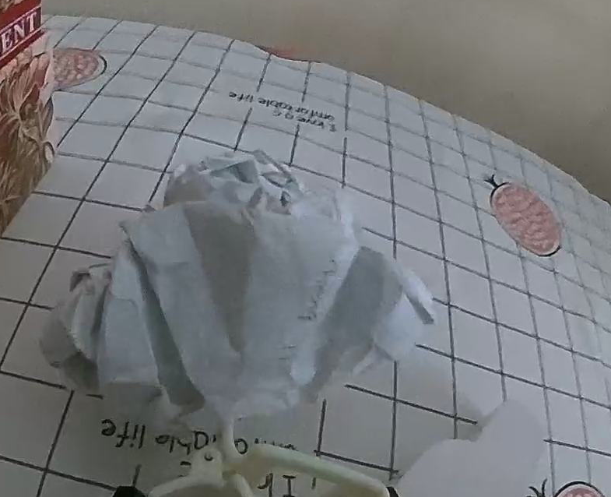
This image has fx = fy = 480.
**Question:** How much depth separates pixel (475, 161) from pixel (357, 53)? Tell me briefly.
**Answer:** 73 mm behind.

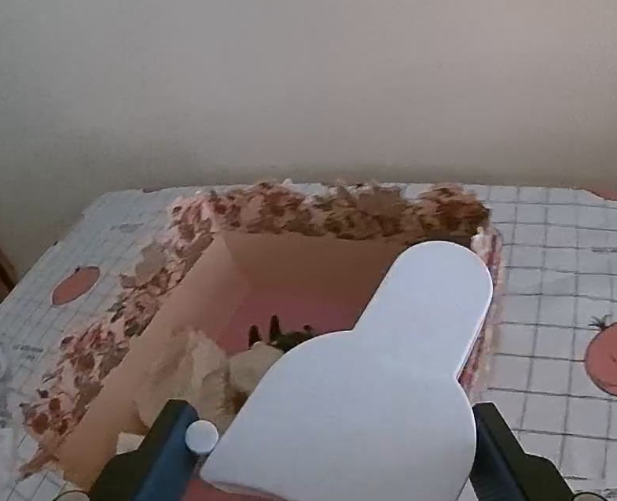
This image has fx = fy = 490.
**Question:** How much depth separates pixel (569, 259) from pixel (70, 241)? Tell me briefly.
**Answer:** 288 mm behind.

